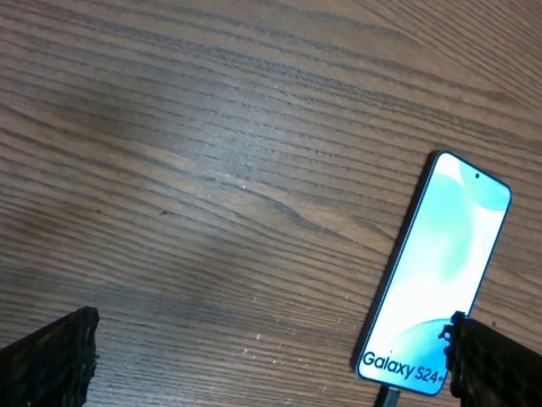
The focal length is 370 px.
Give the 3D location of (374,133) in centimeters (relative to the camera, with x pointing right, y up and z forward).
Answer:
(6.4, 4.3, 22.8)

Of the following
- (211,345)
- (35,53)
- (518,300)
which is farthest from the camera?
(518,300)

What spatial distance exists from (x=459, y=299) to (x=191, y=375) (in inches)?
7.19

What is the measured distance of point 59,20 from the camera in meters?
0.170

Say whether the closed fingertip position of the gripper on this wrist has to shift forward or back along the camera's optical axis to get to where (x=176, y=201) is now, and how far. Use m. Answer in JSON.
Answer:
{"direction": "forward", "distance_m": 0.098}

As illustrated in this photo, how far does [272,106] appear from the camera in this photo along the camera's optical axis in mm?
205

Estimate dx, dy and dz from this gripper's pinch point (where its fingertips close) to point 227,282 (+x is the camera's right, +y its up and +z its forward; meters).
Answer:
(-0.025, -0.010, 0.109)

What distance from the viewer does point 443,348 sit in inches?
9.80

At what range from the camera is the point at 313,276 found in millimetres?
222

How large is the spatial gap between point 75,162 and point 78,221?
0.028m

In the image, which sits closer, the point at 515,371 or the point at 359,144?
the point at 515,371

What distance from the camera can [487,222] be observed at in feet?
0.826

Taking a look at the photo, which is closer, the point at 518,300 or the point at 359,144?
the point at 359,144

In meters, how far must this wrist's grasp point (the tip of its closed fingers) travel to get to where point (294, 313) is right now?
0.129

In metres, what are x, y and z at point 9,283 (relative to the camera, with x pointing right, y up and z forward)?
(-0.122, -0.037, 0.172)

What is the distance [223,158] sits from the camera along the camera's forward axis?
199 mm

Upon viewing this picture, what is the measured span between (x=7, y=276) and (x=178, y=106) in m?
0.114

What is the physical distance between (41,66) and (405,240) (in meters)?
0.221

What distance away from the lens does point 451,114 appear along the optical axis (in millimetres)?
246

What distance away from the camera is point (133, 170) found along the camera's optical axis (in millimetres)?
185

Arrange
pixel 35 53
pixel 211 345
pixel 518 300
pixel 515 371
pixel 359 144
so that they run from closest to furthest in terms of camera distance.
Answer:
pixel 515 371 → pixel 35 53 → pixel 211 345 → pixel 359 144 → pixel 518 300

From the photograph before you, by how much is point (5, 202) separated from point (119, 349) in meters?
0.090

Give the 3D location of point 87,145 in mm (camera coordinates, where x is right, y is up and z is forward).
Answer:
(-88, 28, 178)

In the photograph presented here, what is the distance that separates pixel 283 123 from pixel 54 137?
0.115 m

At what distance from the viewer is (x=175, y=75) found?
0.188 m

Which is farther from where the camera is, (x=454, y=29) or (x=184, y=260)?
(x=454, y=29)

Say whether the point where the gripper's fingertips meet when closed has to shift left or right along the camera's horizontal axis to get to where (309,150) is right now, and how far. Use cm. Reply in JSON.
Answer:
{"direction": "right", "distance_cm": 2.2}
